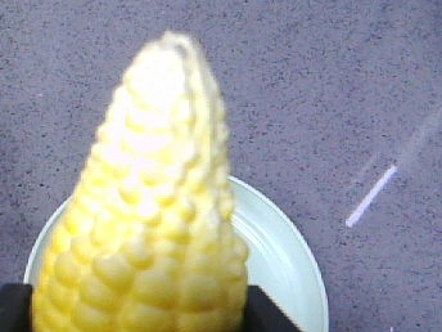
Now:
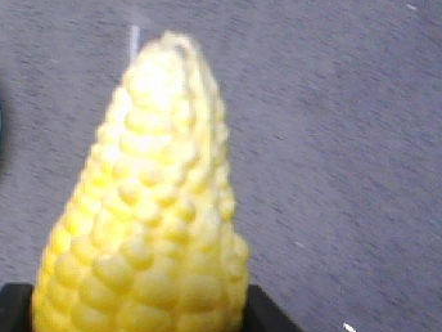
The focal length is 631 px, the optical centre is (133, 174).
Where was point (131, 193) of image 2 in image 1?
moved
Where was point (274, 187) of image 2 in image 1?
out of view
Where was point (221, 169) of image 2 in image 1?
moved
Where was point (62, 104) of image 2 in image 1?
[405, 320]
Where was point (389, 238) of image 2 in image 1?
out of view
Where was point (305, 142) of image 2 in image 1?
out of view
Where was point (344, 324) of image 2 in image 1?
out of view
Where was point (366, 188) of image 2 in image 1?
out of view
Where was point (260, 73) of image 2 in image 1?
out of view
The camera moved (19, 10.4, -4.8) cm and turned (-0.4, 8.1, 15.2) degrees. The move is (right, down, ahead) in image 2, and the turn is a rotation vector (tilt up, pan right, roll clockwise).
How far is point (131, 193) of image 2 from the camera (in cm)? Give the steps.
In image 1: it moved, so can't triangulate
Estimated depth ≈ 9.8 cm
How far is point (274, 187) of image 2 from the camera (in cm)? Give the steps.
In image 1: out of view, so can't triangulate
Estimated depth ≈ 46.3 cm
